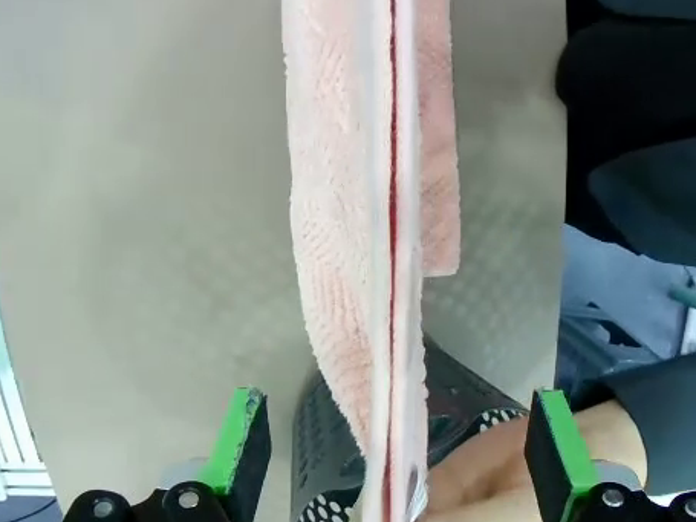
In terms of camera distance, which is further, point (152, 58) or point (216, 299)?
point (216, 299)

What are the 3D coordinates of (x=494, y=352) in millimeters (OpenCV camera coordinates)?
(162, 102, 594)

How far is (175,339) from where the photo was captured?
521mm

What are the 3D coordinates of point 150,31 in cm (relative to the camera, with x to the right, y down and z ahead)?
(-18.0, -20.5, 45.0)

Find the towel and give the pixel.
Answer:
(352,107)

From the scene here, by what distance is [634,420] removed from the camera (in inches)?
10.87

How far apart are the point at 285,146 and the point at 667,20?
362mm

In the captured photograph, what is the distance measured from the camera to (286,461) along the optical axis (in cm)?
57.5

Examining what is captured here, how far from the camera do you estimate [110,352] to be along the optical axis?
1.681ft

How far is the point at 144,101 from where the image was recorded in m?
0.465

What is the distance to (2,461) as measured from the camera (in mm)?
664

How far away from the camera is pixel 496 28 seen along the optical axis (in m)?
0.507

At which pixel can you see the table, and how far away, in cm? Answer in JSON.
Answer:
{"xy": [123, 184], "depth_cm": 47.8}

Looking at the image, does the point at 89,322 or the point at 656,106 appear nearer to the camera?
the point at 656,106

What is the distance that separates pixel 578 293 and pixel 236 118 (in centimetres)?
146.8

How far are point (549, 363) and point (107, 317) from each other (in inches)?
19.15

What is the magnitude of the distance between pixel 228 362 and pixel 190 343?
4.2 centimetres

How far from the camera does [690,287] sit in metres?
1.744

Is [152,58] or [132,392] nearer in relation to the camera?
[152,58]
